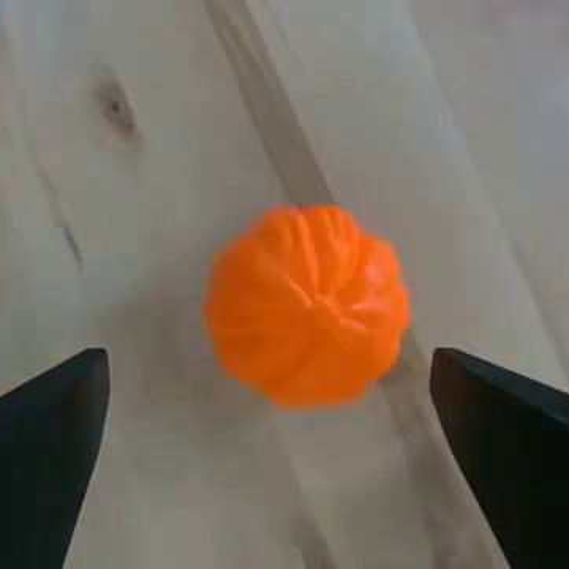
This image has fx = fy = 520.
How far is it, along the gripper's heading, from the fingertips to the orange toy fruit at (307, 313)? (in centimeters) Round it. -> 1
